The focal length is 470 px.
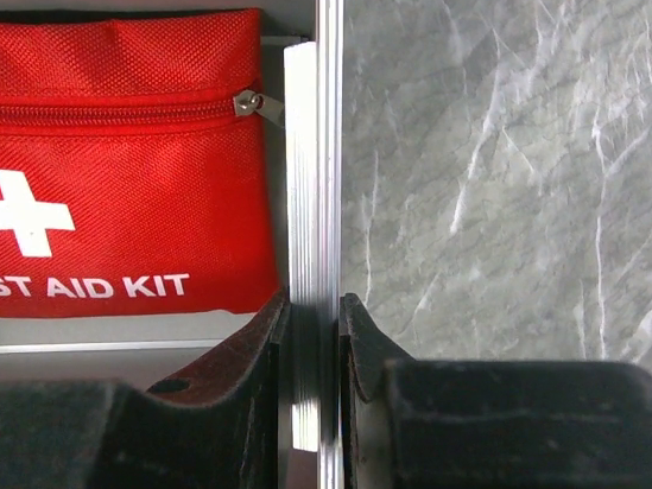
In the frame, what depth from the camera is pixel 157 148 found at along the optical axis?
0.169 metres

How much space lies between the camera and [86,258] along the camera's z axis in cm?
19.3

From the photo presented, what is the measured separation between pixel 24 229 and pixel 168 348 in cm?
9.3

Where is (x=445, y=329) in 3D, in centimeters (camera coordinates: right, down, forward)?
(6.5, 4.6, 25.1)

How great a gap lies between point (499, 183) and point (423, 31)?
0.081 metres

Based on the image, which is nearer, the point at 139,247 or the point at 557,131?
the point at 139,247

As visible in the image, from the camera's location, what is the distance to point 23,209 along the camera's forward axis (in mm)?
183

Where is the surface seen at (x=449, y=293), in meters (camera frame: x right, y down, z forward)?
(0.065, 0.026, 0.245)

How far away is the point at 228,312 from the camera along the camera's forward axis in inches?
9.29

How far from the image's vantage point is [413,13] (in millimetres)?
208

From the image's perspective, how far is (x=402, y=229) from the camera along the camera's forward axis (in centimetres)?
23.5

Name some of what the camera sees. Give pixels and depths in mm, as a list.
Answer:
- red pouch (105, 190): 177 mm

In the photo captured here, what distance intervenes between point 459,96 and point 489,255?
0.269ft

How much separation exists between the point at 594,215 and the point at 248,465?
0.238 m

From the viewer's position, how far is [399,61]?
0.213m

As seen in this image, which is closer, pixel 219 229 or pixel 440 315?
pixel 219 229

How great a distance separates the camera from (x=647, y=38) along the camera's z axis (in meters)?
0.216
